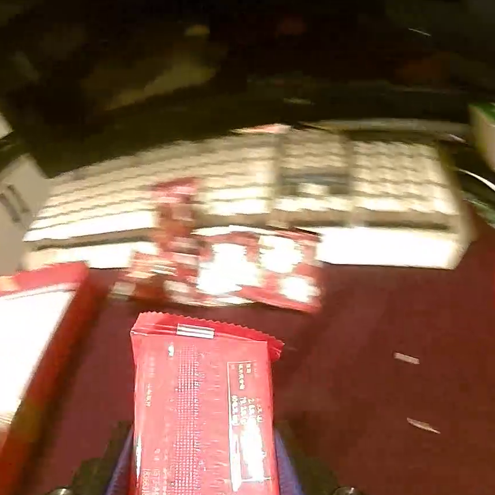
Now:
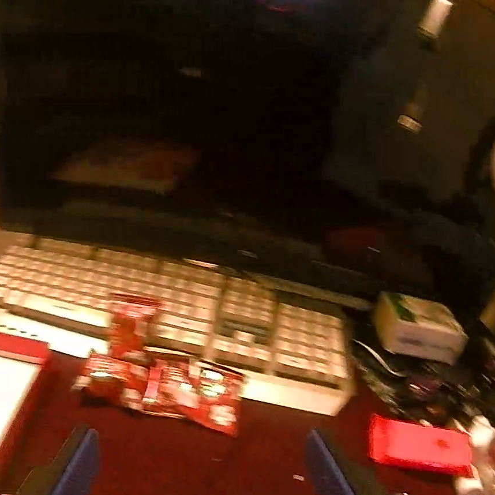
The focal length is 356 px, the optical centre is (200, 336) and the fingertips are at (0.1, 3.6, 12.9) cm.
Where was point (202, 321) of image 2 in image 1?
[258, 186]
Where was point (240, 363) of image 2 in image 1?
[314, 221]
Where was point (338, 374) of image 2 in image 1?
[443, 211]
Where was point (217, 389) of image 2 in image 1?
[287, 258]
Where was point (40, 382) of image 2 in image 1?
[78, 303]
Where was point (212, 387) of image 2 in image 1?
[281, 257]
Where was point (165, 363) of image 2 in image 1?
[218, 243]
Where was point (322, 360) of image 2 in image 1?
[418, 196]
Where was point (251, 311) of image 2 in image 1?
[317, 160]
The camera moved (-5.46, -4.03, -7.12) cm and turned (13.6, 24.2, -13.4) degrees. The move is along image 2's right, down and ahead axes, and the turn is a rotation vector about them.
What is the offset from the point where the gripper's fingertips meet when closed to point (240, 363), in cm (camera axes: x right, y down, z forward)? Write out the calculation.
Match in image 1: (314, 221)
Lens distortion: too large to triangulate
Estimated depth ≈ 34.5 cm
Right of the camera = (x - centre x) · depth / focal length = (240 - 200) · 34.5 / 356 = 3.9 cm
Down from the camera = (y - centre y) · depth / focal length = (363 - 336) · 34.5 / 356 = 2.6 cm
From the fingertips = (right, down, depth) - fingertips = (3.9, 2.6, 34.5) - (0.1, 3.6, 12.9) = (3.8, -1.0, 21.6) cm
Is that point where the fingertips would close? no
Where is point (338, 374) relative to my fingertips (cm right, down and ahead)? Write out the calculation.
Match in image 1: (443, 211)
Lens distortion: too large to triangulate
Estimated depth ≈ 33.6 cm
Right of the camera ≈ 13.8 cm
Down from the camera ≈ 3.8 cm
From the fingertips = (right, down, depth) - fingertips = (13.8, 3.8, 33.6) - (0.1, 3.6, 12.9) = (13.7, 0.2, 20.7) cm
Is that point where the fingertips would close? no
